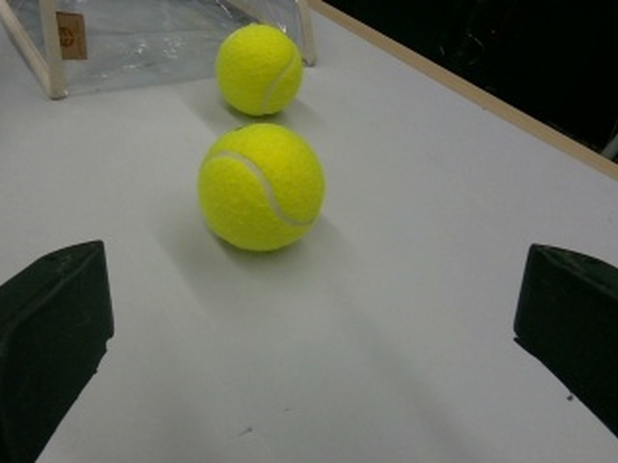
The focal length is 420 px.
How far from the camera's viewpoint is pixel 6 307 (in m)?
0.059

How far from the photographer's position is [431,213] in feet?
0.968

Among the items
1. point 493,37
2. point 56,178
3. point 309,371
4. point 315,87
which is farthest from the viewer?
point 493,37

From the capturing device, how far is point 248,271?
224 mm

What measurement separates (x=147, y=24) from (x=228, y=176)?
0.326m

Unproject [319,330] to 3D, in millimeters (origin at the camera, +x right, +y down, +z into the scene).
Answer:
(5, 49, 207)

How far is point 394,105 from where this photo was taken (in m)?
0.402

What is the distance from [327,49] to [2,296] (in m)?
0.468

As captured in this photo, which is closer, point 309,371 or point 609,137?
point 309,371

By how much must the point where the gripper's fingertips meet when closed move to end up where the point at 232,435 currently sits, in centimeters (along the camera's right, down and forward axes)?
(-3.1, 7.4, 5.1)

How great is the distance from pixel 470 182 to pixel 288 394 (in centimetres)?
22.9

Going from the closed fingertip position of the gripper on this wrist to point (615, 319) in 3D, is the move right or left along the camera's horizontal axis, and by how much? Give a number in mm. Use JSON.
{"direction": "right", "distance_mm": 50}

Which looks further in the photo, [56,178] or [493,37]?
[493,37]

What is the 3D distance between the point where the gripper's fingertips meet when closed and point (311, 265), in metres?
0.125

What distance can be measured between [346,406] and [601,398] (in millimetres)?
123

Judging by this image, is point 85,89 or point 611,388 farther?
point 85,89

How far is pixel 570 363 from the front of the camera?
3.18 inches

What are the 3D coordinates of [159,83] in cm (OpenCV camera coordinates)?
(-12.6, -12.4, 34.3)

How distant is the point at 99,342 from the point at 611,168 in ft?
1.552

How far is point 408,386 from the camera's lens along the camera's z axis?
19.7 centimetres

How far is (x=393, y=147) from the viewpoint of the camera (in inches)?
13.61

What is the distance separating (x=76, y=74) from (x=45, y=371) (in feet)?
1.115

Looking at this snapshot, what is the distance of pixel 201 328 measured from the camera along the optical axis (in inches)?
7.62

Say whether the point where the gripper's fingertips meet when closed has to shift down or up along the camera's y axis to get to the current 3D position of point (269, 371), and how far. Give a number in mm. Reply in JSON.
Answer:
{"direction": "down", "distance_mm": 56}

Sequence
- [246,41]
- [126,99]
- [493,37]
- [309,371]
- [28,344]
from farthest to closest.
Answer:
[493,37]
[126,99]
[246,41]
[309,371]
[28,344]

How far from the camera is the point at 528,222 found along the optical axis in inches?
12.22

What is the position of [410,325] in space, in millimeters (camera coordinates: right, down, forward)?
(52, 49, 222)
